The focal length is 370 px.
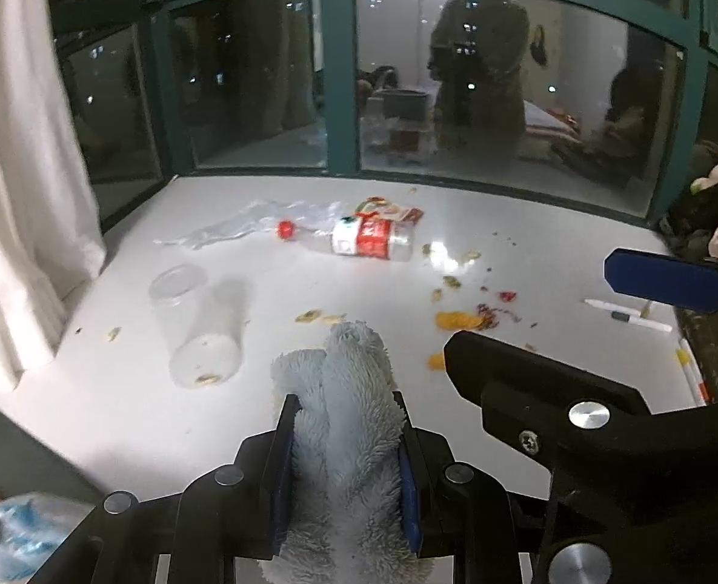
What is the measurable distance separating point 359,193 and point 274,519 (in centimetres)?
77.9

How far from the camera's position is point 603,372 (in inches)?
15.79

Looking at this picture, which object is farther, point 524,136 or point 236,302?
point 524,136

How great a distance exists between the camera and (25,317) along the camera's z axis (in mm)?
368

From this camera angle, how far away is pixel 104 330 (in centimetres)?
46.0

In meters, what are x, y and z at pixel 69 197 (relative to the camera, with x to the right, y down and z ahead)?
(-0.469, -0.163, 0.459)

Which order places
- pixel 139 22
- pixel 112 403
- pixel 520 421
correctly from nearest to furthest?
pixel 520 421 < pixel 112 403 < pixel 139 22

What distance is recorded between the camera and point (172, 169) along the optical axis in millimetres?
929

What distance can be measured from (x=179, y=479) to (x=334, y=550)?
0.991ft

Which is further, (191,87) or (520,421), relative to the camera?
(191,87)

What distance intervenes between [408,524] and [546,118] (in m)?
0.857

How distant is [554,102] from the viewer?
656 millimetres

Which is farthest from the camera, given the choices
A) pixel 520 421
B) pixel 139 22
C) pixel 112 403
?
pixel 139 22

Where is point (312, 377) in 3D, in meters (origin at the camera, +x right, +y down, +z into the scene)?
(-0.013, 0.024, 0.101)

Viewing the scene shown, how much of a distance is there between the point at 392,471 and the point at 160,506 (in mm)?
57

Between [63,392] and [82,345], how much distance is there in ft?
0.287

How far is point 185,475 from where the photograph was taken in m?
0.302

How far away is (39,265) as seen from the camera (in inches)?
17.55

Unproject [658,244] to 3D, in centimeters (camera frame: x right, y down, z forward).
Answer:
(73.3, -12.8, 68.6)

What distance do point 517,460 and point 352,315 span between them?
0.898 feet

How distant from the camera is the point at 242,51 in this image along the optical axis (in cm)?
71.8

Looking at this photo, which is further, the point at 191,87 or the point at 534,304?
the point at 191,87

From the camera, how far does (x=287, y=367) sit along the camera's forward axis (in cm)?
10.9
